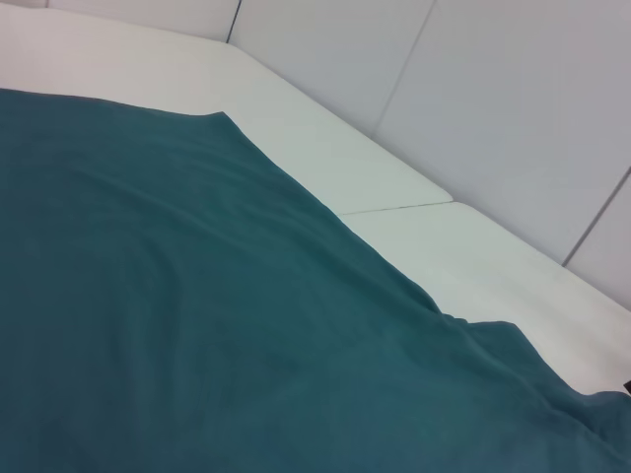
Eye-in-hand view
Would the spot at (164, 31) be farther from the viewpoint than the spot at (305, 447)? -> yes
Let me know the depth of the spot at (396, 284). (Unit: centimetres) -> about 58.7 cm
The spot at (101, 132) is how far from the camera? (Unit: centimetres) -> about 60.7 cm
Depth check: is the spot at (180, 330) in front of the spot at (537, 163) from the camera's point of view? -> yes
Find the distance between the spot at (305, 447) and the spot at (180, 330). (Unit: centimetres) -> about 11.4 cm
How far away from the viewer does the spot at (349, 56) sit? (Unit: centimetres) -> about 103.0 cm
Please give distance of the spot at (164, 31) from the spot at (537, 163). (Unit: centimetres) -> about 66.0 cm
